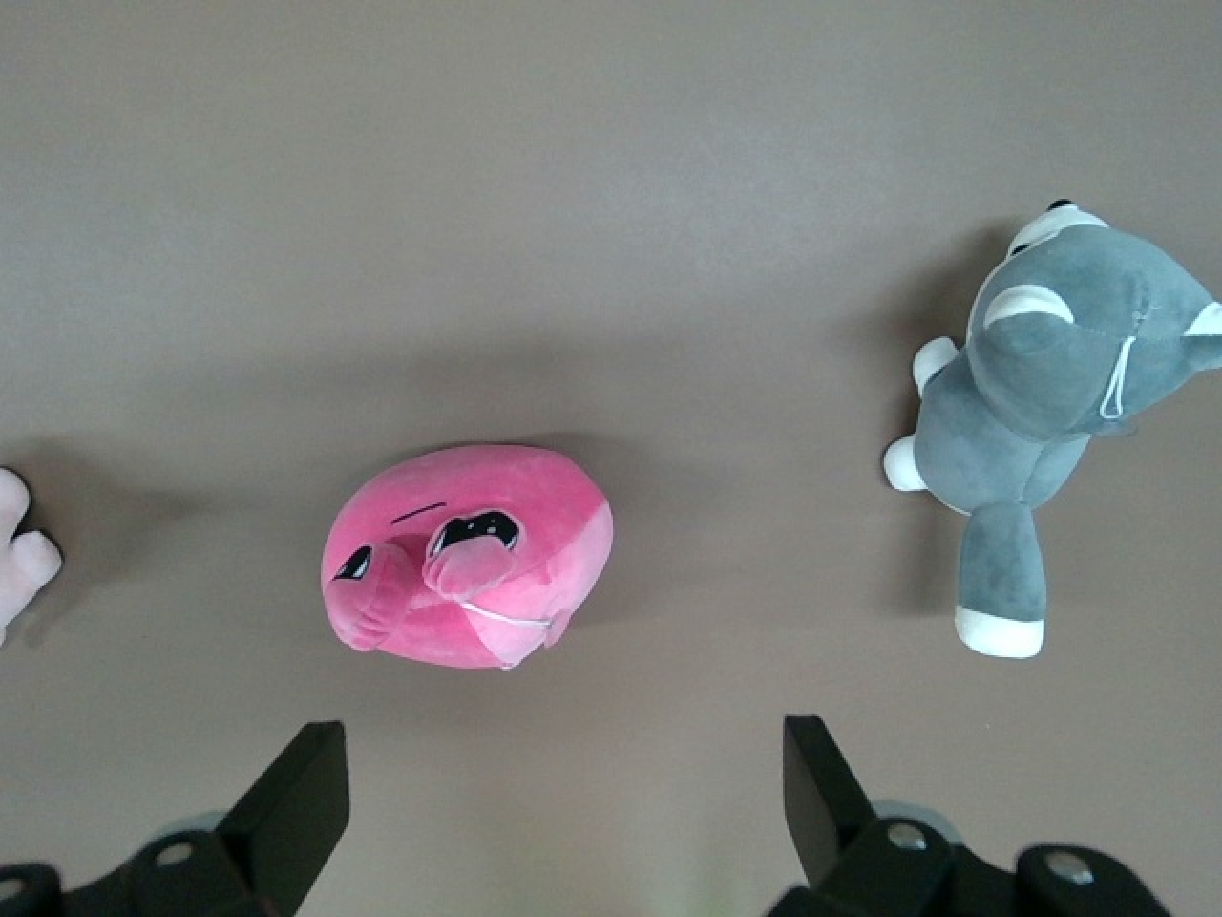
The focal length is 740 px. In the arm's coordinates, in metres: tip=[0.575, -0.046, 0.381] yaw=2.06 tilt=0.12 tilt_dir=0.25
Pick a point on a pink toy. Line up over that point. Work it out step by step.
Pink toy: pixel (464, 558)
Spot straight below the gripper: (610, 418)
Error right in the image ≈ -0.068 m
Error up in the image ≈ -0.036 m
Image right, in the arm's axes = (cos(yaw), sin(yaw)) = (cos(2.06), sin(2.06)) = (-0.470, 0.883)
Image up, in the arm's axes = (-sin(yaw), cos(yaw)) = (-0.883, -0.470)
Move = error right * image right + error up * image up = -0.068 * (-0.470, 0.883) + (-0.036) * (-0.883, -0.470) = (0.064, -0.043) m
Target = tip + move = (0.575, -0.046) + (0.064, -0.043) = (0.639, -0.089) m
Distance to move = sqrt(0.064^2 + (-0.043)^2) = 0.077 m
Already lined up (within 0.02 m)? 0.077 >= 0.02, so no
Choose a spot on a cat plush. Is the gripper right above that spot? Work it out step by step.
Cat plush: pixel (1089, 325)
Spot straight below the gripper: (610, 418)
Error right in the image ≈ 0.249 m
Error up in the image ≈ 0.072 m
Image right, in the arm's axes = (cos(yaw), sin(yaw)) = (cos(2.06), sin(2.06)) = (-0.470, 0.883)
Image up, in the arm's axes = (-sin(yaw), cos(yaw)) = (-0.883, -0.470)
Move = error right * image right + error up * image up = 0.249 * (-0.470, 0.883) + 0.072 * (-0.883, -0.470) = (-0.181, 0.186) m
Target = tip + move = (0.575, -0.046) + (-0.181, 0.186) = (0.394, 0.140) m
Distance to move = sqrt((-0.181)^2 + 0.186^2) = 0.260 m
Lined up (within 0.02 m)? 0.260 >= 0.02, so no
